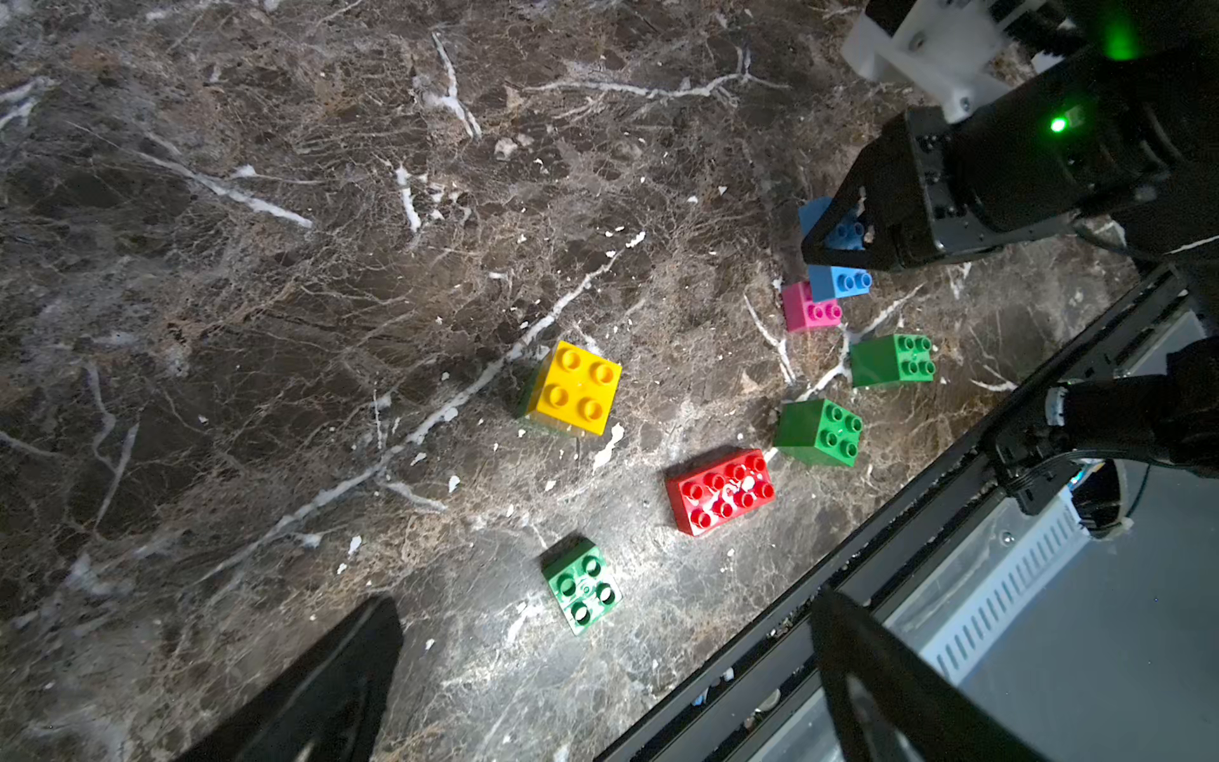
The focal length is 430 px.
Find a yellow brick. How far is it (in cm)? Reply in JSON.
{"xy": [573, 392], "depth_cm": 18.5}
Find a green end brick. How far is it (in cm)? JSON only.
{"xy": [578, 578], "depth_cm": 22.9}
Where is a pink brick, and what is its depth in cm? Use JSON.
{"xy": [806, 313], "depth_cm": 30.5}
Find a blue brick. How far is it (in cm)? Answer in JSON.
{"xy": [832, 281], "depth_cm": 27.9}
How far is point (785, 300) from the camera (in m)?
0.320
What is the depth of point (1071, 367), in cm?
39.6
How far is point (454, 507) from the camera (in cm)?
23.5
